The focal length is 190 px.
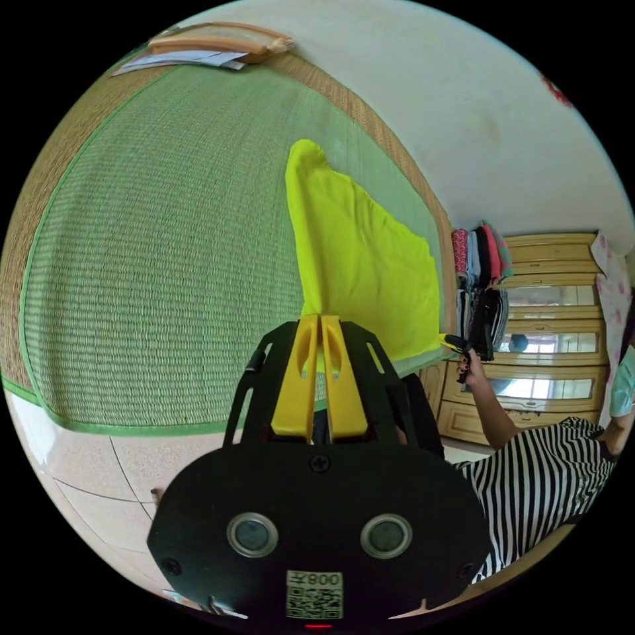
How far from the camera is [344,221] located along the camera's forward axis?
28.7cm

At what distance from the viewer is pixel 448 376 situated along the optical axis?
140.8 centimetres

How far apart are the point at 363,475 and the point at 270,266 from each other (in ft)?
0.72

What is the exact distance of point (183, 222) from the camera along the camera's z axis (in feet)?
0.48

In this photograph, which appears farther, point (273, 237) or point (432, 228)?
point (432, 228)

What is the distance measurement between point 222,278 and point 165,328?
7.8 cm

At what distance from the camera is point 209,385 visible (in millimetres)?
164

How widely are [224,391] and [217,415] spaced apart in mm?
28

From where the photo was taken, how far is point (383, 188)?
422 millimetres

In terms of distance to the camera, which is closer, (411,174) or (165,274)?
(165,274)

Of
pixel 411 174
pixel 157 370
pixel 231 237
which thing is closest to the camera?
pixel 157 370

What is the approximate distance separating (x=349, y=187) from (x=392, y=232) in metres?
0.16

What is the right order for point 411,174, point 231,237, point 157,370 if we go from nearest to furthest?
point 157,370
point 231,237
point 411,174

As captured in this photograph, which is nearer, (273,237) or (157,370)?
(157,370)

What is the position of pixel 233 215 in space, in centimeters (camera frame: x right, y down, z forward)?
(-10.0, -12.5, 18.3)

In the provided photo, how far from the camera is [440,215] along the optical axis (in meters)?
0.92

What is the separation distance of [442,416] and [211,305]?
1980mm

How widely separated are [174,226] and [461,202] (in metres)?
1.51

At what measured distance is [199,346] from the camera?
161 mm

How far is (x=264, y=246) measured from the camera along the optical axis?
210mm

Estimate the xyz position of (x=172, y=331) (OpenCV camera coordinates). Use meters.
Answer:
(-0.138, 0.008, 0.144)

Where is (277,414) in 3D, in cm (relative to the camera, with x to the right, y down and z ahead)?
(-1.6, 3.5, 6.5)

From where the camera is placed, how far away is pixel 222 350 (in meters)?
0.18
